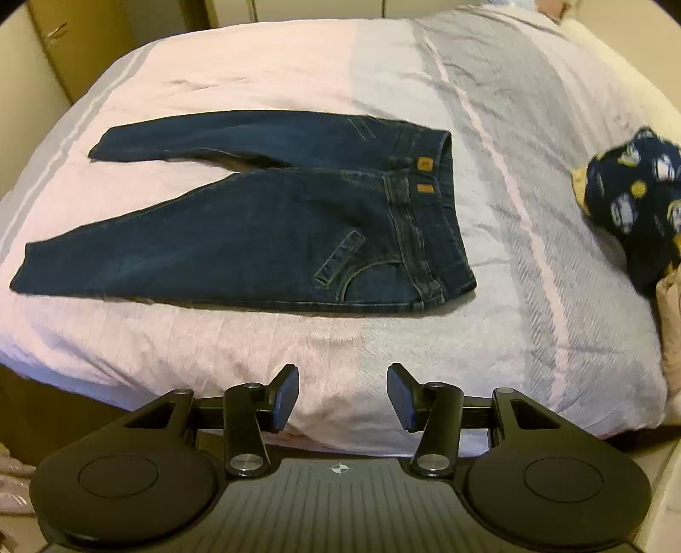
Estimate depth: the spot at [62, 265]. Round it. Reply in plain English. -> The scene depth at the spot at [62, 265] is 47 centimeters.
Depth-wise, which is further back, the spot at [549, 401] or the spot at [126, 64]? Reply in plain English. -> For the spot at [549, 401] versus the spot at [126, 64], the deeper object is the spot at [126, 64].
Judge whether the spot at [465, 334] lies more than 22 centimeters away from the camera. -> Yes
